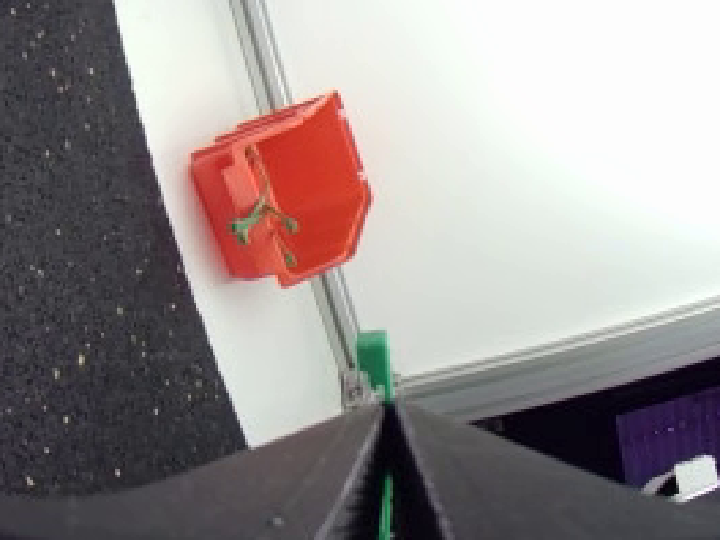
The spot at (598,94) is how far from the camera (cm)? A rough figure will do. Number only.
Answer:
77
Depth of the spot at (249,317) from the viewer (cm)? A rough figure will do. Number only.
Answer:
64
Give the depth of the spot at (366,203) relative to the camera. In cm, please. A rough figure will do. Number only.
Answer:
73
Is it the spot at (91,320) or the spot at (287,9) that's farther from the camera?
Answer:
spot at (287,9)
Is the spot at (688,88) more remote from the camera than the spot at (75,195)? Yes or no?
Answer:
Yes
